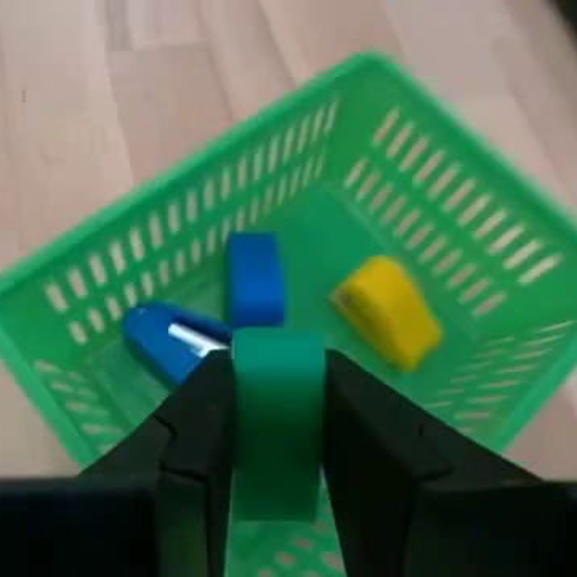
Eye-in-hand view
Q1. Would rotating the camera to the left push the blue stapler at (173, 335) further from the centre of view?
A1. no

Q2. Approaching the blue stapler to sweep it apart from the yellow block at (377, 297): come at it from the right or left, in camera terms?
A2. right

